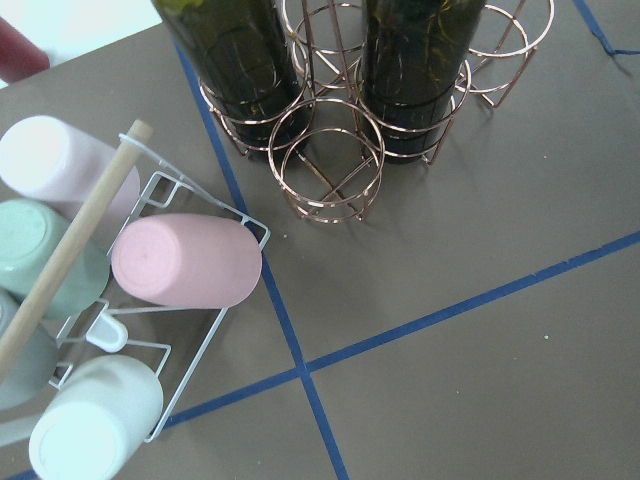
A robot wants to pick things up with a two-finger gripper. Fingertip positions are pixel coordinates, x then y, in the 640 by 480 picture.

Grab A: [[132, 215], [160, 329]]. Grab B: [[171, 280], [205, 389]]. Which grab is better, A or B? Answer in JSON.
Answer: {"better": "A", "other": "finger_hits_object"}

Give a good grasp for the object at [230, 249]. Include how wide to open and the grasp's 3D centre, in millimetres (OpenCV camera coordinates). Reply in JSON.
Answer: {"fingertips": [[170, 205], [202, 311]], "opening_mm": 77, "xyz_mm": [-92, 10, 318]}

